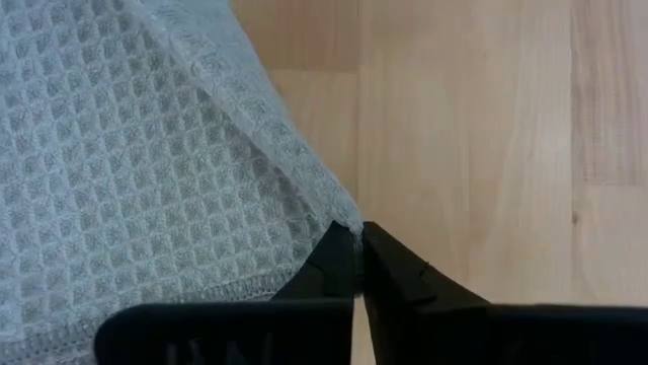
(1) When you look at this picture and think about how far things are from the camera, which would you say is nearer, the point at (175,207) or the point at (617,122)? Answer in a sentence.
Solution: Between the point at (175,207) and the point at (617,122), the one that comes first in depth is the point at (175,207).
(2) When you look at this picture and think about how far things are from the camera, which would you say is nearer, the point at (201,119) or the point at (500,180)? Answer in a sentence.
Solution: Between the point at (201,119) and the point at (500,180), the one that comes first in depth is the point at (201,119).
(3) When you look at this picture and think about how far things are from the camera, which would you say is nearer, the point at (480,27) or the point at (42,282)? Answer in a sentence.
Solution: Between the point at (480,27) and the point at (42,282), the one that comes first in depth is the point at (42,282).
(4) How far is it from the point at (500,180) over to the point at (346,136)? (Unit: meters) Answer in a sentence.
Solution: Taking depth into account, the point at (500,180) and the point at (346,136) are 0.070 m apart.
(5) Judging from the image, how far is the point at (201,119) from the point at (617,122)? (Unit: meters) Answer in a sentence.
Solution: The actual distance between the point at (201,119) and the point at (617,122) is close to 0.183 m.
